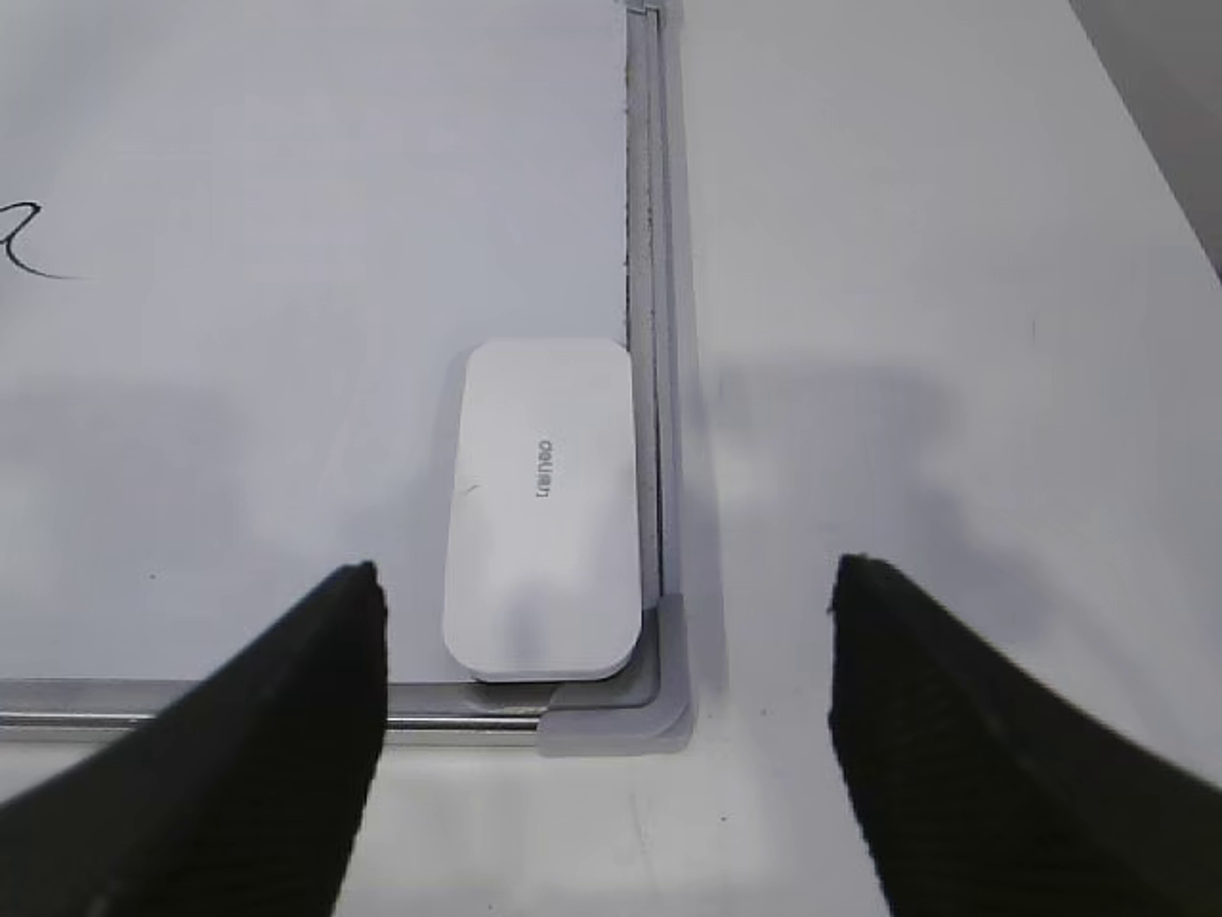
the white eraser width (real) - 6.2 cm
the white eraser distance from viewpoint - 30.6 cm
